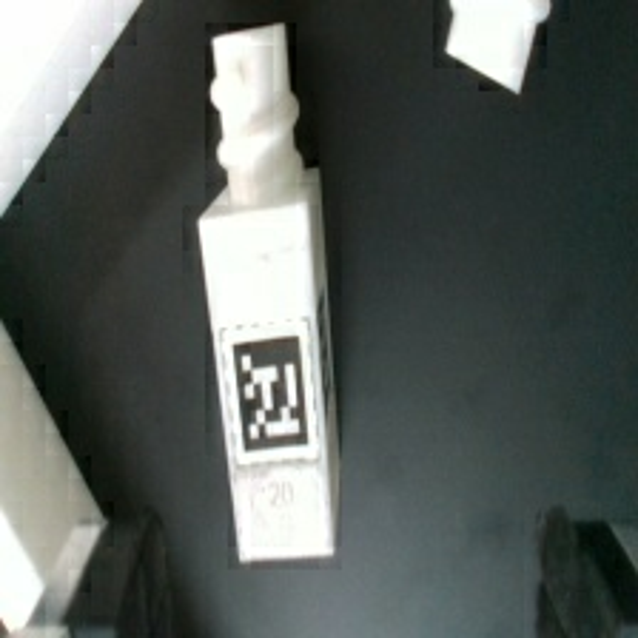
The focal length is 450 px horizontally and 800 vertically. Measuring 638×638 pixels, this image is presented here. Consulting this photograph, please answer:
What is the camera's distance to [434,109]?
0.456 ft

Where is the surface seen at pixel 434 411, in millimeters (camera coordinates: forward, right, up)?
(158, 39, -19)

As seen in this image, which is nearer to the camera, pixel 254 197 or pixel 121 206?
pixel 254 197

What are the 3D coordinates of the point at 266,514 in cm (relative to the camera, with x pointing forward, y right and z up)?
(13.5, -1.7, -3.4)

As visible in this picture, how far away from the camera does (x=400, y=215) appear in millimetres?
146

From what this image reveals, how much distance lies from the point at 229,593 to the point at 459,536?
0.091 metres

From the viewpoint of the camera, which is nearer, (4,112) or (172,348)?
(4,112)

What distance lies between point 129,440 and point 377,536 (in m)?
0.096

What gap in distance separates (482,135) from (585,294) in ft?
0.148

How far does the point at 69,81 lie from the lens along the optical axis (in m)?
0.139

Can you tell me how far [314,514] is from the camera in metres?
0.135

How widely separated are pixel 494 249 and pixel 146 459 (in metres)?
0.133

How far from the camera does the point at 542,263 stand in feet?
0.476

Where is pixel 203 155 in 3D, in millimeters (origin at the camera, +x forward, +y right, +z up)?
(148, -39, 29)

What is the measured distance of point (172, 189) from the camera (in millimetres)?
151

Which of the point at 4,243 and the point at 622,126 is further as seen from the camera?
the point at 4,243

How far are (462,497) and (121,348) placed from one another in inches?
5.04

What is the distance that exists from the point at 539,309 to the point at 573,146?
30mm

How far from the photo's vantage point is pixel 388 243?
148 millimetres

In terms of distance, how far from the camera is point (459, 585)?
171 millimetres

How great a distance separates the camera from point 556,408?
154 millimetres
